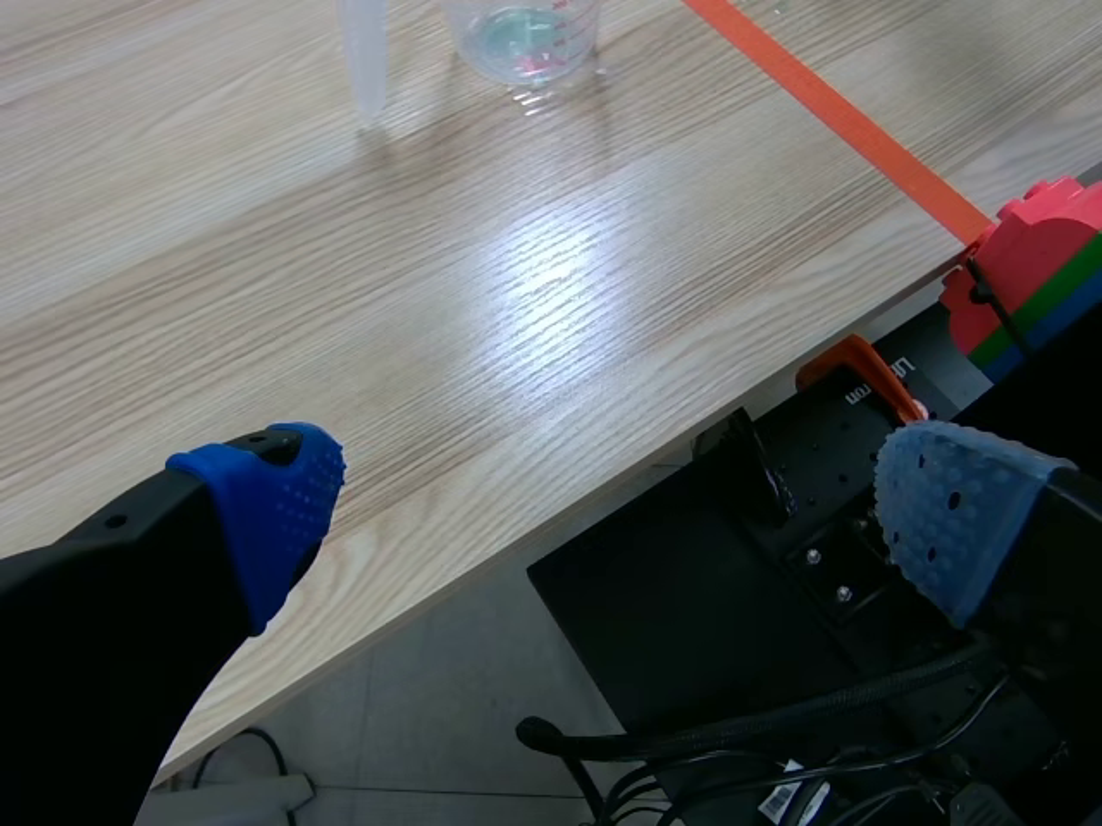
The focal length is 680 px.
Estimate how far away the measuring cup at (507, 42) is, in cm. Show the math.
True span ≈ 6.9 cm
Edges: (455, 42), (594, 42)
Span in the image = 594 - 455 = 139 px
Depth = focal length · true span / span in the image = 680 · 6.9 / 139 = 33.8 cm
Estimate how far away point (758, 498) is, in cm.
48.3
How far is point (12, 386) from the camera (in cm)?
27.6
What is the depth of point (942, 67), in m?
0.339
